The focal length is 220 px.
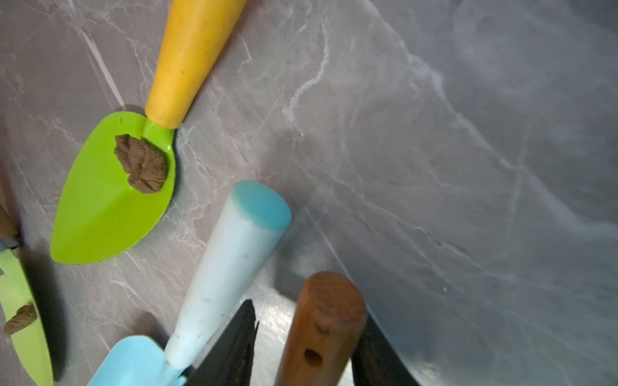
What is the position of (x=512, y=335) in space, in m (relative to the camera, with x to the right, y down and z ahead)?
(0.078, 0.051, 0.080)

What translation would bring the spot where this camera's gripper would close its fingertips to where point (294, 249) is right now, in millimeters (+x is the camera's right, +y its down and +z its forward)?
(-4, -23, 10)

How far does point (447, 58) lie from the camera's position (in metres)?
0.08

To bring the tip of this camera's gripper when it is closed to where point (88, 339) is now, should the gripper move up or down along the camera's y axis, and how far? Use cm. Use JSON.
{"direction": "down", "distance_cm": 5.2}

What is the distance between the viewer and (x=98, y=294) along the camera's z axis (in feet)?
0.50

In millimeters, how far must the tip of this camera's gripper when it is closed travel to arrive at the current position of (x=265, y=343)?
35

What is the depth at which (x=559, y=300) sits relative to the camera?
76mm

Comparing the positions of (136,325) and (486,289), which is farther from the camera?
(136,325)

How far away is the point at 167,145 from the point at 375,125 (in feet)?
0.36

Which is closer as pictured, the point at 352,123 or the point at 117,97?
the point at 352,123

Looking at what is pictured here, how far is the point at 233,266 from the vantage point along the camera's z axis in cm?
8.2

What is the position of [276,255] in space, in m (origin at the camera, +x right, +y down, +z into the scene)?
(-0.013, 0.031, 0.108)

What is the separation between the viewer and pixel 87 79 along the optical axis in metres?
0.15

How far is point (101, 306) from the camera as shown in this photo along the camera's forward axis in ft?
0.49

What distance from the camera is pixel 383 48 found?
3.54 inches

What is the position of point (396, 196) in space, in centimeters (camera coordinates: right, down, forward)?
(3.9, 0.3, 9.0)

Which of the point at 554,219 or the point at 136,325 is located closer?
the point at 554,219

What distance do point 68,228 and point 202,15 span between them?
5.86 inches

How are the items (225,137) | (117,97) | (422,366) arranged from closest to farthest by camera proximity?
(422,366)
(225,137)
(117,97)

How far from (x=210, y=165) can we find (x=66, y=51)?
0.14 m

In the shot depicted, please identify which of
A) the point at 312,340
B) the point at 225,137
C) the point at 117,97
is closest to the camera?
the point at 312,340

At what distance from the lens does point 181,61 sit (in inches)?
3.77

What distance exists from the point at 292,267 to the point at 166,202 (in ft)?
0.25

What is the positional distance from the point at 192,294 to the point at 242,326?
32 mm

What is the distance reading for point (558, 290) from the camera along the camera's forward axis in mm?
76

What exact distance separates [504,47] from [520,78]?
1.2cm

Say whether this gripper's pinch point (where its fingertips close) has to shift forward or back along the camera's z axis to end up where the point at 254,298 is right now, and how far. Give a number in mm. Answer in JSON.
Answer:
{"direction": "forward", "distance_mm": 18}
